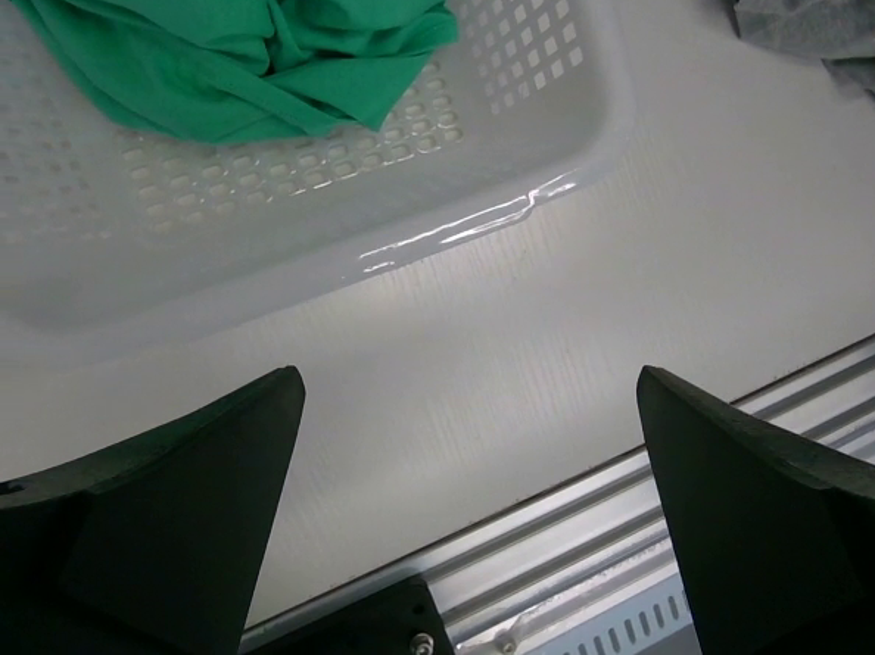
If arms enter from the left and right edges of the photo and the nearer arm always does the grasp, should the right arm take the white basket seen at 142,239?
no
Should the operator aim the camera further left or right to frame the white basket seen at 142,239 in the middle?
left
